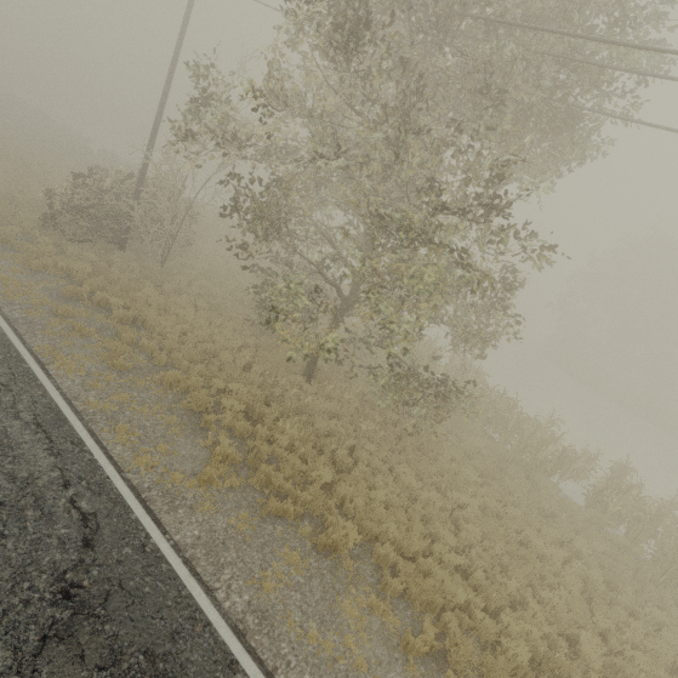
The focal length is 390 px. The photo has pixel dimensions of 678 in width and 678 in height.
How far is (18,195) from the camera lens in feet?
64.6

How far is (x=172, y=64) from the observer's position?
52.2ft

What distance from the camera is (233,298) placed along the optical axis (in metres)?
18.6

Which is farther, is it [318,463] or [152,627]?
[318,463]

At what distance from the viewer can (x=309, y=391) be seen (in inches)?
521

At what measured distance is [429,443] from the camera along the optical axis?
13.5 m

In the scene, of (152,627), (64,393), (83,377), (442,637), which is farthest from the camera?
(83,377)

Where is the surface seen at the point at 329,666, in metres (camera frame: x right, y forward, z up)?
(-0.14, 6.20, -5.15)

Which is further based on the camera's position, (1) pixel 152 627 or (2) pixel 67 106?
(2) pixel 67 106

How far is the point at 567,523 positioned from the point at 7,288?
18.8 metres

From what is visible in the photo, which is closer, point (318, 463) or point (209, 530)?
point (209, 530)

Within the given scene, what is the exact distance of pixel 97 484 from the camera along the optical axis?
738cm

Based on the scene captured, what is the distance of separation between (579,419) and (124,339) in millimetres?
26309

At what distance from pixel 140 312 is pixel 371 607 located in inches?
453

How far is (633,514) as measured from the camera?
1340 centimetres

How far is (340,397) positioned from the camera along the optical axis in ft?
45.7

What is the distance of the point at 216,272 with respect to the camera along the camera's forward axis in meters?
21.6

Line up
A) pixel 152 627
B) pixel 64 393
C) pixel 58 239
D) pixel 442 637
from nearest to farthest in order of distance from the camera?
pixel 152 627, pixel 442 637, pixel 64 393, pixel 58 239
